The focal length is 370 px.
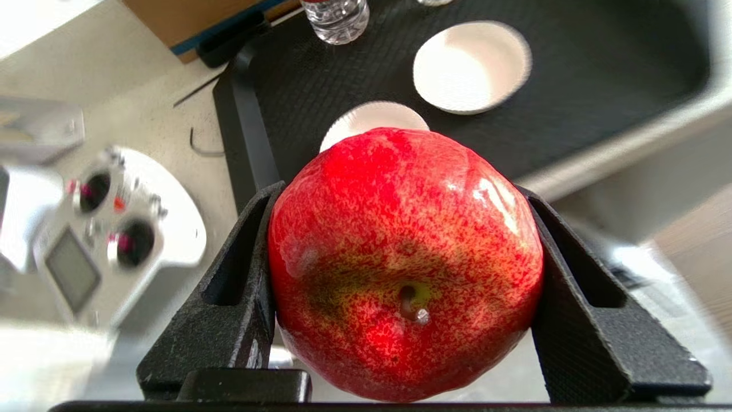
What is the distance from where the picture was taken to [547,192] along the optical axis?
1.004ft

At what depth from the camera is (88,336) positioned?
0.337m

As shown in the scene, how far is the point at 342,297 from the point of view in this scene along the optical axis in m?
0.086

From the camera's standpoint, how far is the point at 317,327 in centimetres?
9.1

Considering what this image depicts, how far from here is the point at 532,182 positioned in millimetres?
307

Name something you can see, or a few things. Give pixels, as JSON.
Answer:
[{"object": "water bottle", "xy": [338, 17]}, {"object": "white controller", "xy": [108, 229]}, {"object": "large red speckled apple", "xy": [401, 257]}, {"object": "black tray", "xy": [601, 69]}]
